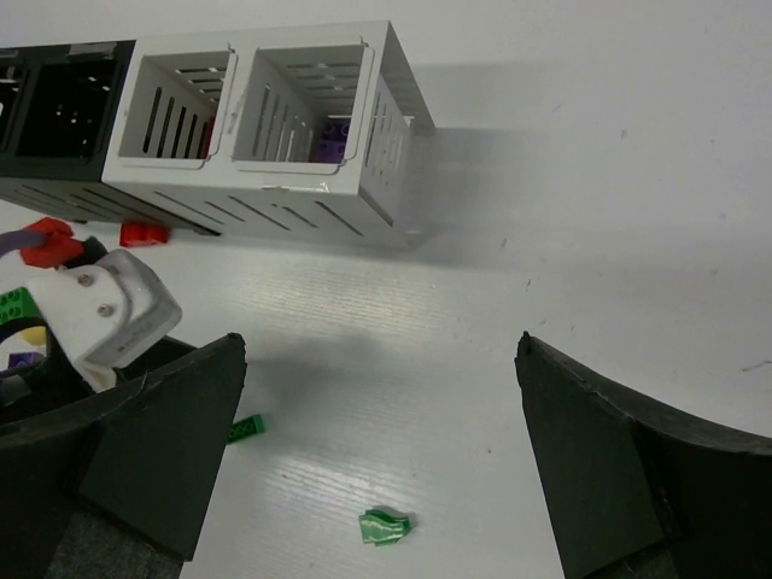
Query: Suppose the small green lego at (381, 530) is moved to where the small green brick at (250, 427) now sits. Which way does it go in the image, right or left?
Result: Left
Query: A card covers exactly one half of the image, left or right. Which half must it be if the small green brick at (250, 427) is showing?
Result: Right
